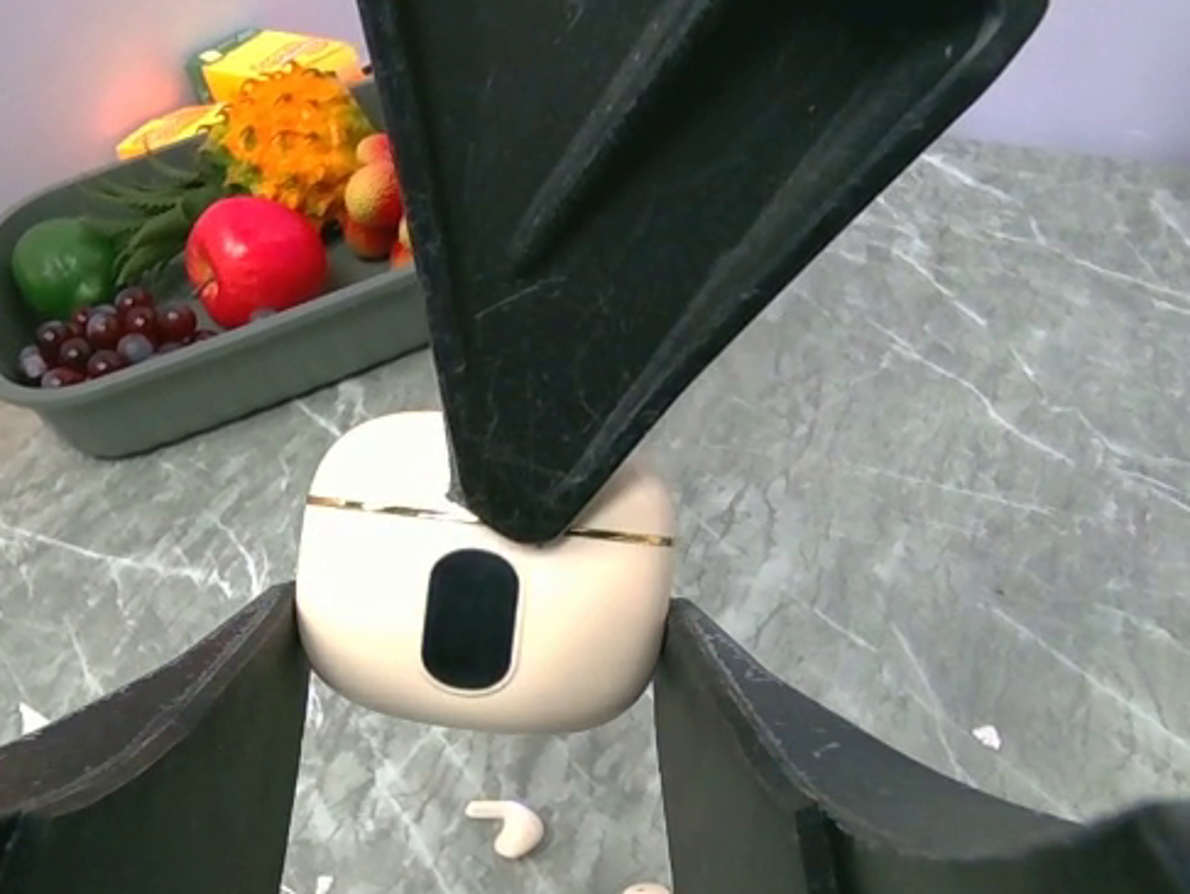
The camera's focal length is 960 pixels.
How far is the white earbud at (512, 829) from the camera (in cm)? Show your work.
Actual span ≈ 2.5 cm
Edges: (485, 802), (533, 850)
Span in pixels = sqrt((533 - 485)^2 + (850 - 802)^2) = 68 px
Depth = focal length * actual span / span in pixels = 960 * 2.5 / 68 = 35.3 cm
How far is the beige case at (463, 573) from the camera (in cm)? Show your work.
Actual span ≈ 5.1 cm
Edges: (302, 541), (664, 614)
Span in pixels = sqrt((664 - 302)^2 + (614 - 541)^2) = 369 px
Depth = focal length * actual span / span in pixels = 960 * 5.1 / 369 = 13.3 cm
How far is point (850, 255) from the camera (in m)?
0.553
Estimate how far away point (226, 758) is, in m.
0.103
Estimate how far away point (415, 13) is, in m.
0.094
